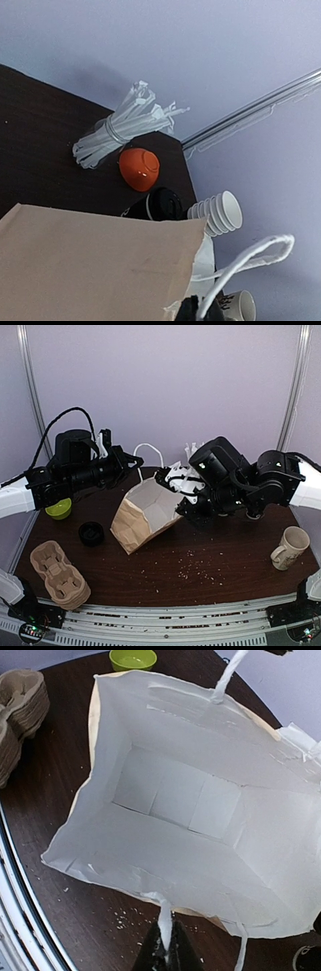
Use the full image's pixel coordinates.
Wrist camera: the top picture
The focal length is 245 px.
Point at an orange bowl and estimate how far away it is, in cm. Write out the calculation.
Location: (139, 168)
Edge pixels: (139, 148), (139, 191)
Size in pixels = 191 - 148 = 43 px
Physical size ~ 10.7 cm
Depth = focal length * physical size / size in pixels = 245 * 10.7 / 43 = 61.0 cm
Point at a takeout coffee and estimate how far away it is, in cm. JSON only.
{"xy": [156, 205], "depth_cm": 44.1}
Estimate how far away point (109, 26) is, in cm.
39.9
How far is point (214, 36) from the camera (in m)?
0.498
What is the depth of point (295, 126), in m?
0.742
